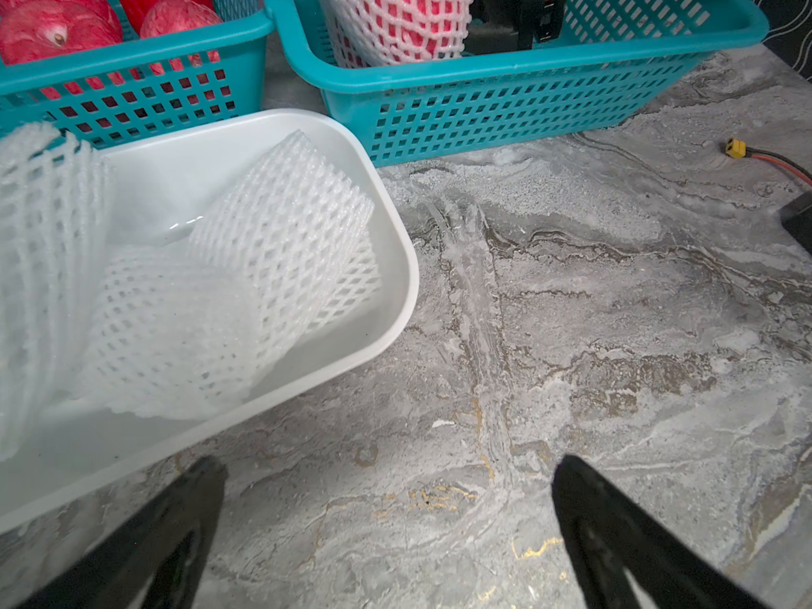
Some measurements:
How far in front of the end effector tip, along its axis, is the white smooth plastic tub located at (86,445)? Use inches.
Close to 2.7 in.

to point at the bare red apple located at (45,28) how must the gripper move in left right and up down
Use inches.
Correction is 9.0 in to the left and 5.0 in up.

The bare red apple located at (45,28): how far in front of the fingers, along the direction the hand points? Use inches.
8.3 in ahead.

How much left-right adjustment before the fingers are lined up with the white smooth plastic tub? Use inches.
6.6 in to the left, roughly.

